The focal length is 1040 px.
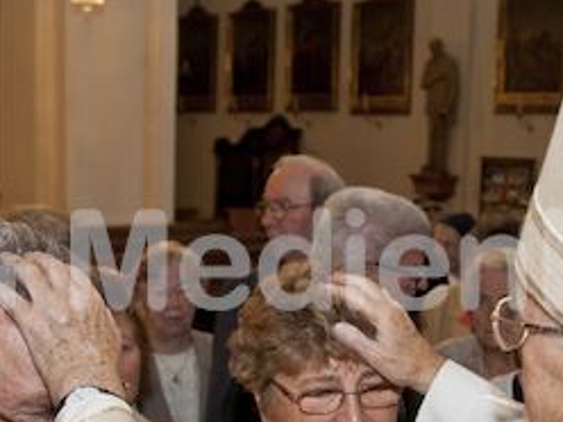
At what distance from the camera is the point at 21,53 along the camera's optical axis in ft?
25.1

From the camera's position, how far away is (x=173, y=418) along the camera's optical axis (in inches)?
145

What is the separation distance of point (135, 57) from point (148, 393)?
454 cm

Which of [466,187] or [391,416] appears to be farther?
[466,187]

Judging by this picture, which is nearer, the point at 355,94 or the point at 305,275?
the point at 305,275

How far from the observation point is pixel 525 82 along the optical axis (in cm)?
1086

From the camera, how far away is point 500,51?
1104cm

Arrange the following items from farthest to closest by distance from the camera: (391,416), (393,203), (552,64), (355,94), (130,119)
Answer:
(355,94), (552,64), (130,119), (393,203), (391,416)

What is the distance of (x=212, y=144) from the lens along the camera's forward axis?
1485cm

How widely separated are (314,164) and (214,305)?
79cm

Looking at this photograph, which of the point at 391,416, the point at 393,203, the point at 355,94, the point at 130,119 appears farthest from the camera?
the point at 355,94

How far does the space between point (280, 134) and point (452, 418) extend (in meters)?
11.7

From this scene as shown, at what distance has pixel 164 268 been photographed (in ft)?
12.6

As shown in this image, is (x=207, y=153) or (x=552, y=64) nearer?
(x=552, y=64)

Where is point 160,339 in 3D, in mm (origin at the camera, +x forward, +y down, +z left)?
(3752, 458, 429)

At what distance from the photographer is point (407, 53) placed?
1220 cm

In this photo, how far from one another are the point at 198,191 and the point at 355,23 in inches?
145

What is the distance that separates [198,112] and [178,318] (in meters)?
11.4

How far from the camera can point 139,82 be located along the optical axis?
7703mm

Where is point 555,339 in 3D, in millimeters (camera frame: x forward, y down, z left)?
(1371, 173, -369)

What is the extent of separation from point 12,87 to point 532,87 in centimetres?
549

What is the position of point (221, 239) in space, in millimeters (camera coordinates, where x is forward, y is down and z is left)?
(5778, 158, 325)

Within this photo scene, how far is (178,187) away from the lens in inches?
608
